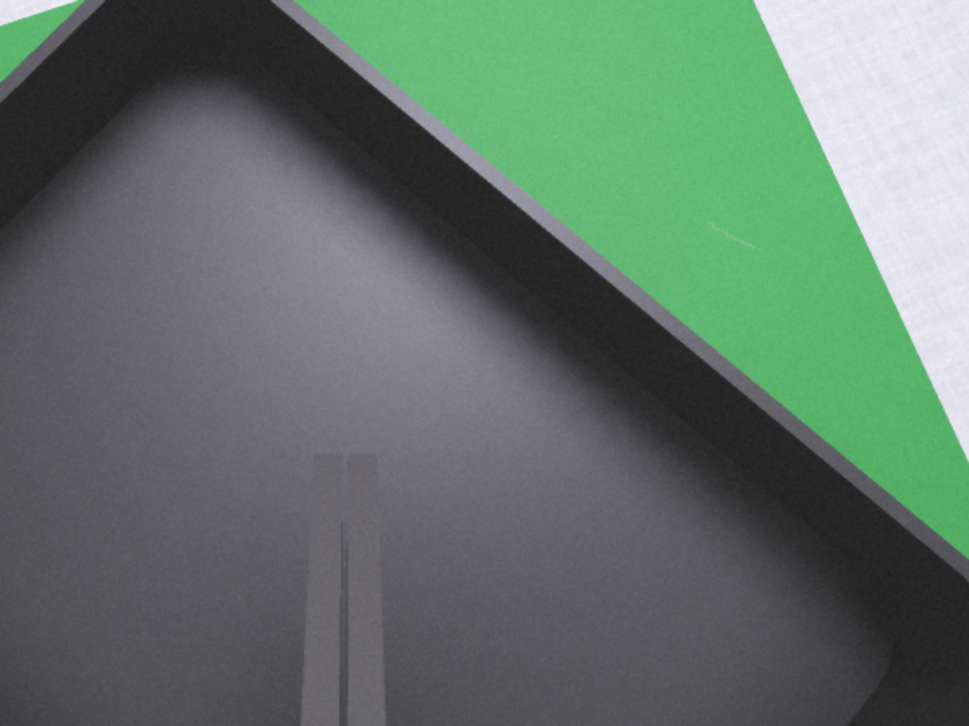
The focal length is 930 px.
Along the approach direction, how far is the tray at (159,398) past the fingertips in centimetres? Number only.
7.3
Is the arm lined up on point (474,413), give or take 3 centimeters?
no
Along the gripper's forward direction, how far do the fingertips have left to point (474,413) in centimetres? Number only.
7.0
Relative to my fingertips, how far to the side is the tray in centimetres? Number only. Use signs: + is left.
+4.1
Is point (963,578) within a radius of 20 centimeters around the gripper fingertips?
yes
